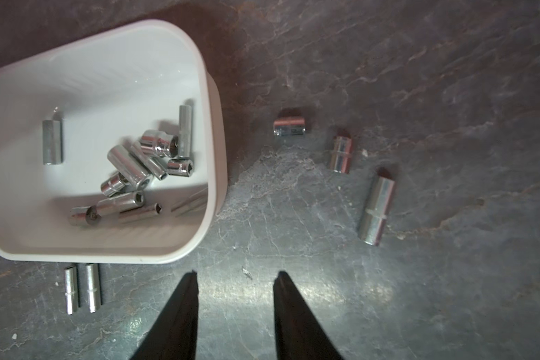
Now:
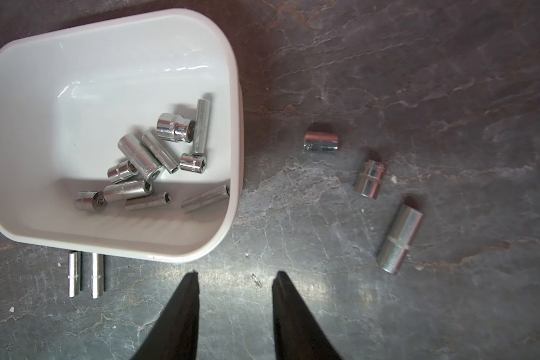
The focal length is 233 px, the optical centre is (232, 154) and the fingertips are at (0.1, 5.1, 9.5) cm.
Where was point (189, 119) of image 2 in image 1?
[172, 134]
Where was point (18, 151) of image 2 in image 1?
[10, 174]
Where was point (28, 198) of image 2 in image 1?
[25, 219]
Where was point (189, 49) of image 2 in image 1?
[164, 58]
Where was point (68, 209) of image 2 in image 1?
[63, 225]
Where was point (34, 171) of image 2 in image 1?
[29, 193]
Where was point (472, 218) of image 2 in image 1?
[444, 180]
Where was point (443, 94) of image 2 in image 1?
[399, 66]
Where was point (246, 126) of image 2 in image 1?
[223, 123]
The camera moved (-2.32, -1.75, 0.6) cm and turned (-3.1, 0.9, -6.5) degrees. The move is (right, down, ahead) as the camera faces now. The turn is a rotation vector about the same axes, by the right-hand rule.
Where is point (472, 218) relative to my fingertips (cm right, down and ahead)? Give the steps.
In image 1: (444, 180)
Lens distortion: small
Corrected for the turn = (444, 180) rotated by (3.1, -0.9, 6.5) degrees = (432, 190)
Disparity in x = 432 - 472 = -40 px
Pixels from centre = 432 - 232 = 200 px
Depth = (focal length * move right - pixels from centre * move ahead) / disparity = (233 * (-2.32) - 200 * 0.6) / (-40) = (-540.56 - 120) / (-40) = -660.56 / (-40) = 16.5 cm
Right of the camera ~ 17.1 cm
Down from the camera ~ 4.3 cm
From the fingertips = (right, down, depth) - fingertips = (17.1, 4.3, 16.5) - (0.1, 5.1, 9.5) = (17.0, -0.8, 7.0) cm
Is that point where the fingertips would close? no
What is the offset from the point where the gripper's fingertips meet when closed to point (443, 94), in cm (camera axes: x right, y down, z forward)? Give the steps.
In image 1: (399, 66)
Lens distortion: small
Corrected for the turn = (399, 66) rotated by (3.1, -0.9, 6.5) degrees = (406, 72)
Disparity in x = 406 - 443 = -37 px
Pixels from centre = 406 - 232 = 174 px
Depth = (focal length * move right - pixels from centre * move ahead) / disparity = (233 * (-2.32) - 174 * 0.6) / (-37) = (-540.56 - 104.4) / (-37) = -644.96 / (-37) = 17.4 cm
Right of the camera ~ 15.8 cm
Down from the camera ~ -4.2 cm
From the fingertips = (right, down, depth) - fingertips = (15.8, -4.2, 17.4) - (0.1, 5.1, 9.5) = (15.7, -9.3, 7.9) cm
Is that point where the fingertips would close? no
